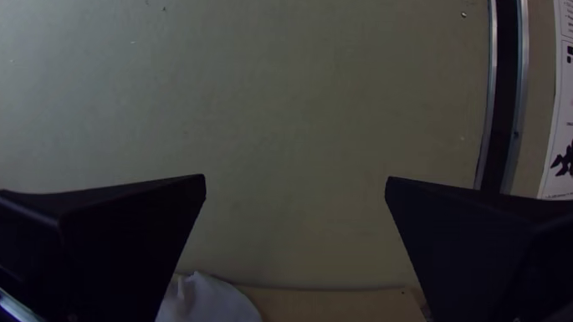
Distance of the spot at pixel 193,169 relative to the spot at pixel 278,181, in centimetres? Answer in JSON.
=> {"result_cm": 16.7}
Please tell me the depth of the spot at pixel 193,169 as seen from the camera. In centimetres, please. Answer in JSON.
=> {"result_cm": 54.1}
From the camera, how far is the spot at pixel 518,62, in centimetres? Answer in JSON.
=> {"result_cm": 43.1}
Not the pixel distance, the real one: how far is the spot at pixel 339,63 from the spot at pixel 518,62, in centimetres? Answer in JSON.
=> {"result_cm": 39.9}
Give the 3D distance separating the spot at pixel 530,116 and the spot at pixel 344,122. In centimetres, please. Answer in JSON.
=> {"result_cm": 43.1}
